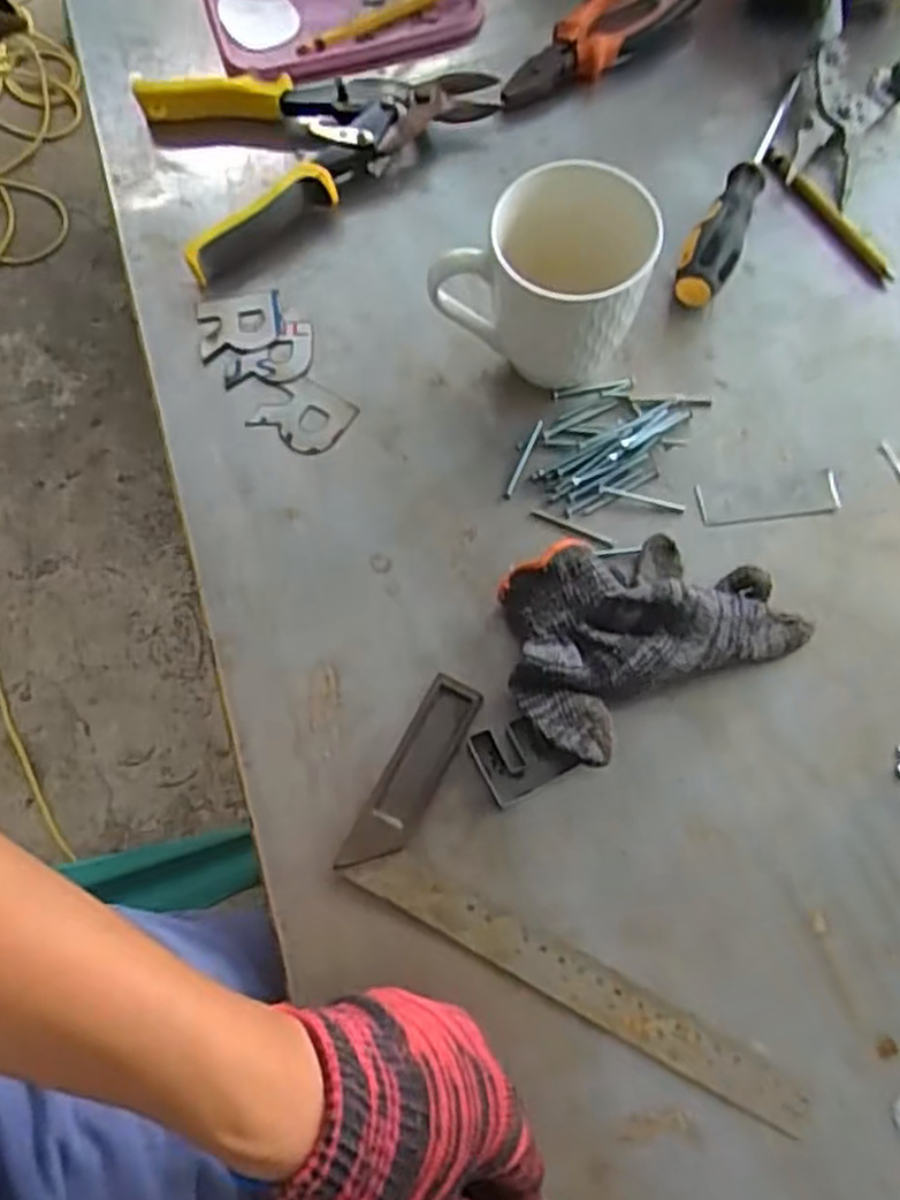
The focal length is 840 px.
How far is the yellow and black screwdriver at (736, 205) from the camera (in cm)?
53.3
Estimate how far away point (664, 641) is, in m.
0.42
